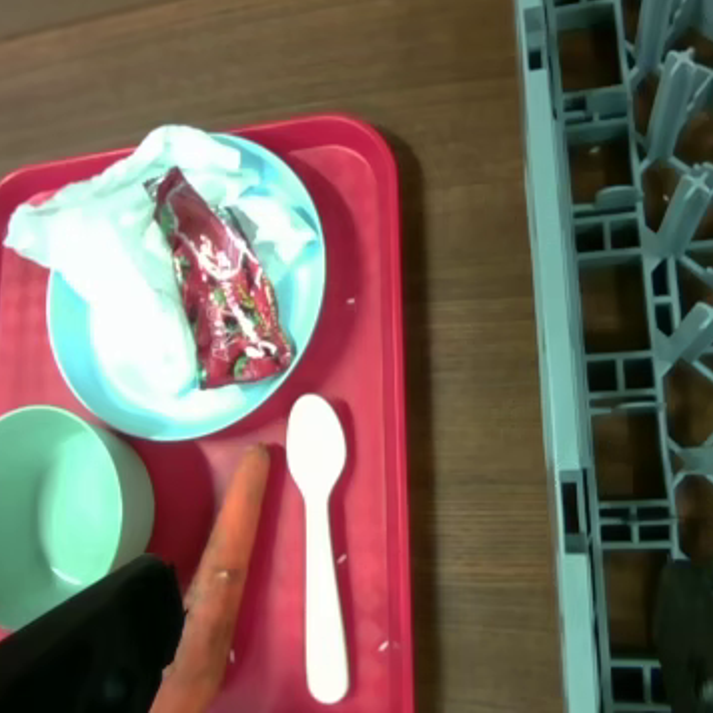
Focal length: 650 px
Compared with the right side of the image, does the left side show more or less of the blue bowl located at (193, 415)?
Answer: more
From which side should air be blown at the red wrapper to move it away from the photo's middle, left or right?
Answer: right
